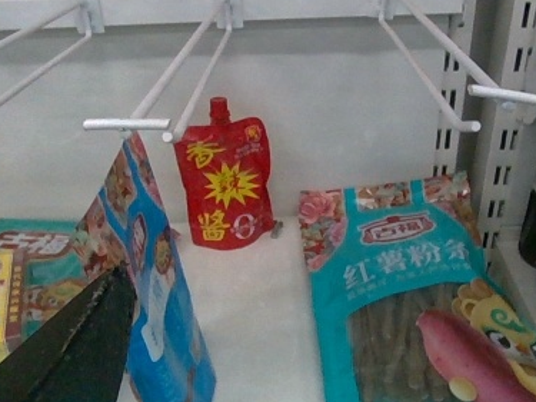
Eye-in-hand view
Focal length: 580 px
**Question:** Advance the TCP 30 centimetres along its approach direction: would it remain short of the teal noodle packet at [445, 348]?
**Answer:** Nope.

**Question:** In the left-right direction, how far is the teal noodle packet at [445, 348] from the fingers? Give it in centimetres. Roughly is fine.
**Answer:** Right by 10 centimetres.

